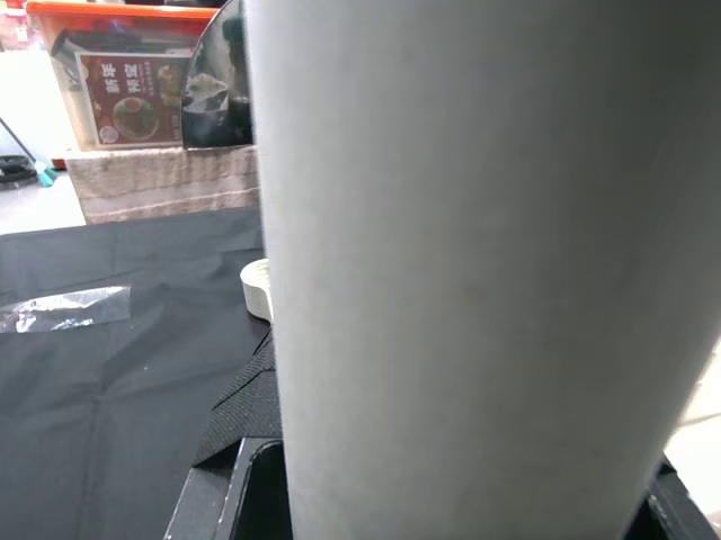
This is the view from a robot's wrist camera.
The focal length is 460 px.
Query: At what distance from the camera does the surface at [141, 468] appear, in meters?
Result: 0.261 m
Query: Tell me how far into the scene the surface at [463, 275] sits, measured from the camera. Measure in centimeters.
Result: 4.5 cm
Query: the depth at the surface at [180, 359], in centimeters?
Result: 34.4 cm
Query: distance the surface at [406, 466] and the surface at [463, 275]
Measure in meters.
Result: 0.026 m
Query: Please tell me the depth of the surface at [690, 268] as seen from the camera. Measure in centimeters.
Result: 4.5 cm
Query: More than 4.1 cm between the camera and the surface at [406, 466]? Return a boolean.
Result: true
